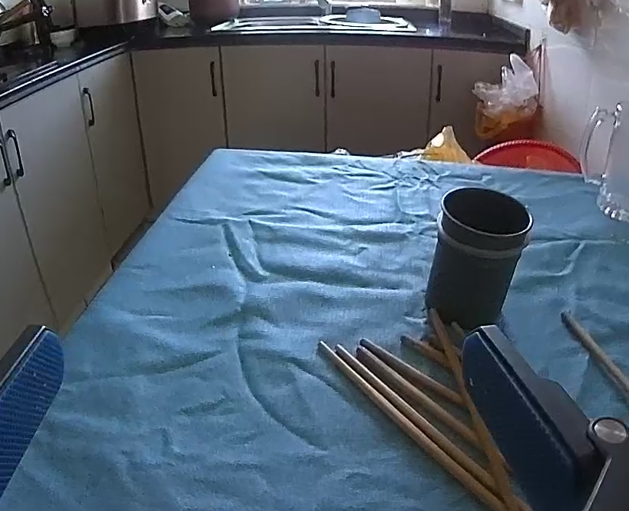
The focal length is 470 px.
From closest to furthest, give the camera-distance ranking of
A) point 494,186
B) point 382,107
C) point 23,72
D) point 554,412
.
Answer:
point 554,412 < point 494,186 < point 23,72 < point 382,107

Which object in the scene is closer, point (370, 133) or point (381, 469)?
point (381, 469)

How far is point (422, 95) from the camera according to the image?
151.9cm

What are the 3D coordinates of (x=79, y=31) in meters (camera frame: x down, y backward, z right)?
(-0.846, -1.498, -0.896)

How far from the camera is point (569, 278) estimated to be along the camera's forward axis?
1.506ft

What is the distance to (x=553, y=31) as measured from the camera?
1.15 meters

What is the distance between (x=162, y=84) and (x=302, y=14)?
0.71 metres

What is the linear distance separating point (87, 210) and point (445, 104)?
125.5 cm

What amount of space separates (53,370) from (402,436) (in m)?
0.26

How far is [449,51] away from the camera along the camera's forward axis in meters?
1.42

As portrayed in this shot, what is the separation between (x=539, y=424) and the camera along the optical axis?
0.08 meters

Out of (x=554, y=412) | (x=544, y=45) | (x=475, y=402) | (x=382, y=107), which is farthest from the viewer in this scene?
(x=382, y=107)

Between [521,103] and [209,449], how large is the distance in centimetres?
131.7

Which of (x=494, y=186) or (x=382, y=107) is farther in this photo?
(x=382, y=107)

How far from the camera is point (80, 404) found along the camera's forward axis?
0.31 m

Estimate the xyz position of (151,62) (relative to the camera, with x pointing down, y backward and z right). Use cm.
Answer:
(-69.4, -153.8, -58.7)

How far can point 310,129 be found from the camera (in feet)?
5.36

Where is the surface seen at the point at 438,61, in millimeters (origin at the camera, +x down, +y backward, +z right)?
(-633, -1446, 430)

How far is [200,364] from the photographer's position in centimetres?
36.1

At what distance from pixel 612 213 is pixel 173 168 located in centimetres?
158.7

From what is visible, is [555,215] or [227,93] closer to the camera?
[555,215]

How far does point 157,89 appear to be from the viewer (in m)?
1.60

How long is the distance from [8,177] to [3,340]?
0.42 metres
